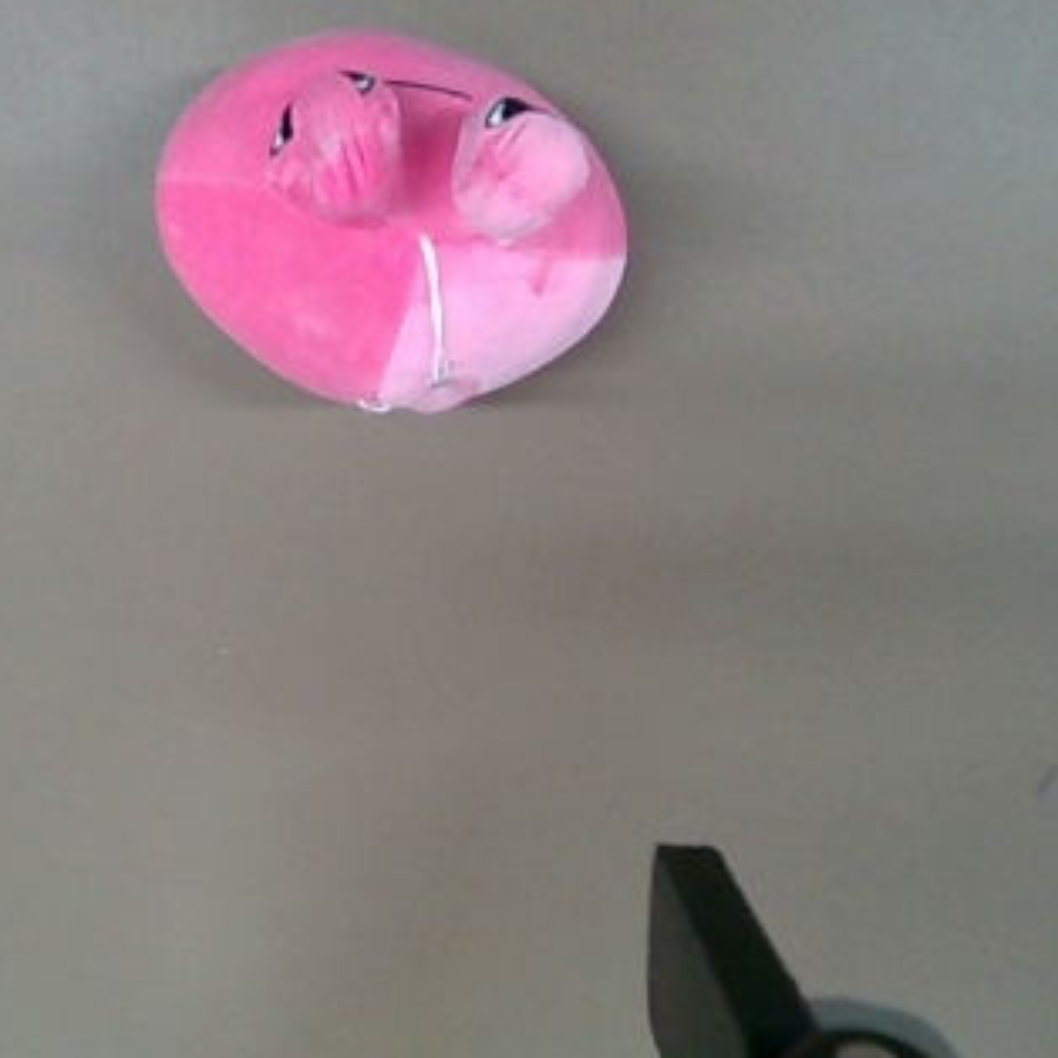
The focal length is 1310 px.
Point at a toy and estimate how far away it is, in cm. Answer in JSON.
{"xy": [385, 213], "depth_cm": 46.8}
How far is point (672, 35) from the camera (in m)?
0.586
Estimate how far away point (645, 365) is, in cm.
61.3
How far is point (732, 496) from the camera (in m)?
0.623
